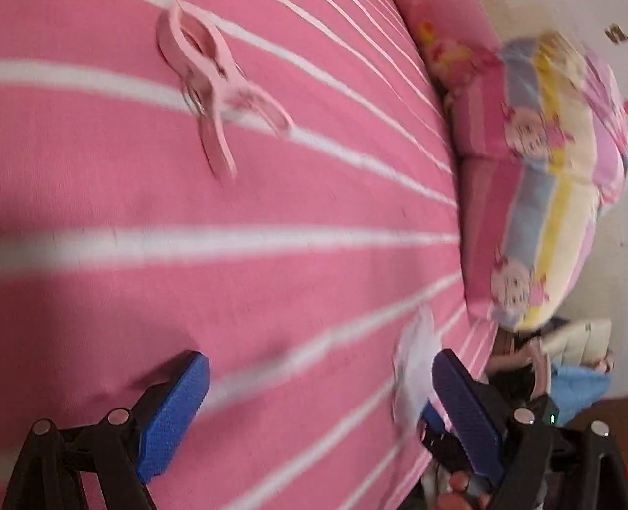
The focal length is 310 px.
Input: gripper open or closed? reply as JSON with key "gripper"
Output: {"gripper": "open"}
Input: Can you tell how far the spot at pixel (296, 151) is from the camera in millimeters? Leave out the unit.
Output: 178
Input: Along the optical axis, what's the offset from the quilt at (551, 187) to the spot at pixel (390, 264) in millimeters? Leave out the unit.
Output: -145
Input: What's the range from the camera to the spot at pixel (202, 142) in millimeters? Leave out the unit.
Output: 126
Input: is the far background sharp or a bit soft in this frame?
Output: a bit soft
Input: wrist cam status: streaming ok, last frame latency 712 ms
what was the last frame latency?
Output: 712 ms
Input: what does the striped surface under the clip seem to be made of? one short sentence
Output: It seems to be made of woven fabric.
